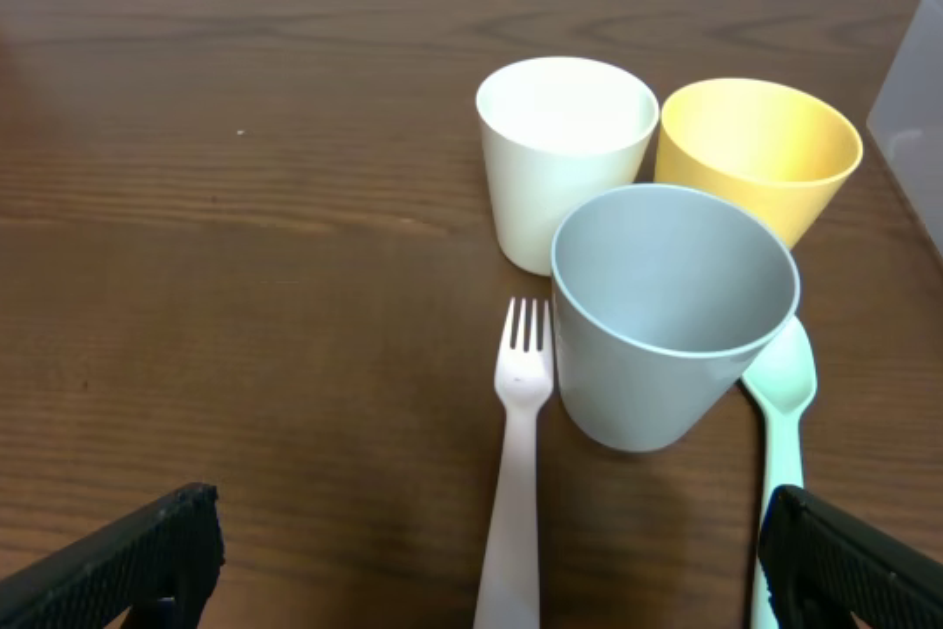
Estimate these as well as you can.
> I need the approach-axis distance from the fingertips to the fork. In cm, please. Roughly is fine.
14
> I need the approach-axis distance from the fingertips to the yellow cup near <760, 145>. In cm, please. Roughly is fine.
20
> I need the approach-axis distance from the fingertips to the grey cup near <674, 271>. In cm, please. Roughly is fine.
13
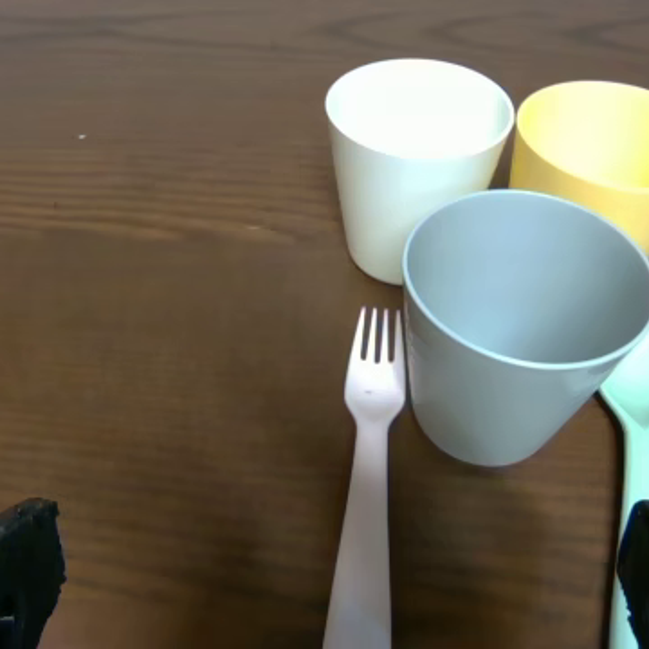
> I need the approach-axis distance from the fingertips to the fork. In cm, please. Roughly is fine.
15
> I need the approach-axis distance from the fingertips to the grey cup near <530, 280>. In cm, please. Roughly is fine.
13
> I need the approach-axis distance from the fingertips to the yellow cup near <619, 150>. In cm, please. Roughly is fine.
20
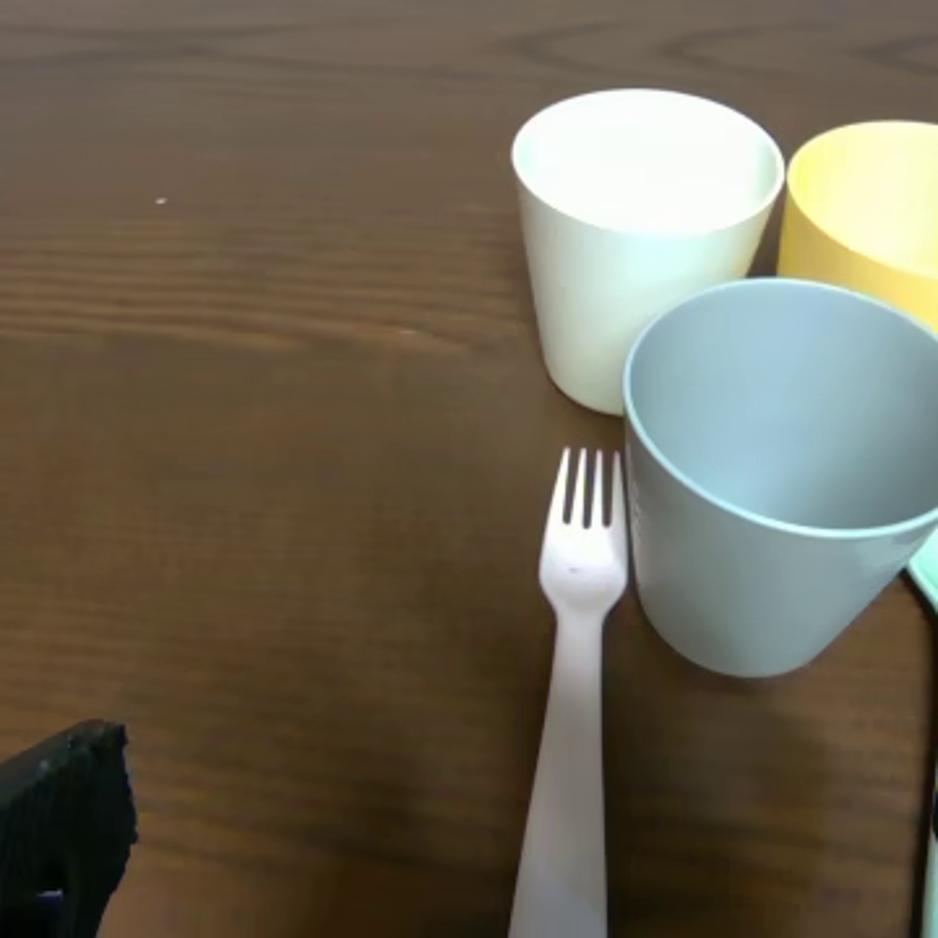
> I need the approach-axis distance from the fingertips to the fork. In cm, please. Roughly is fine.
14
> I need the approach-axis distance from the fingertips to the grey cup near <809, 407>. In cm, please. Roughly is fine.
13
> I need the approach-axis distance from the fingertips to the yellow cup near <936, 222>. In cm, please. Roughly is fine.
20
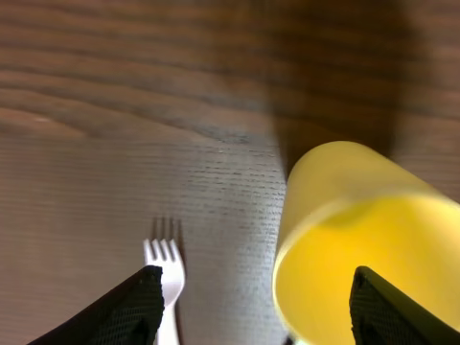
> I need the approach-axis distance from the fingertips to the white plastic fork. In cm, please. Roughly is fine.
9
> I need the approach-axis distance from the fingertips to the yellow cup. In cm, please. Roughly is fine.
7
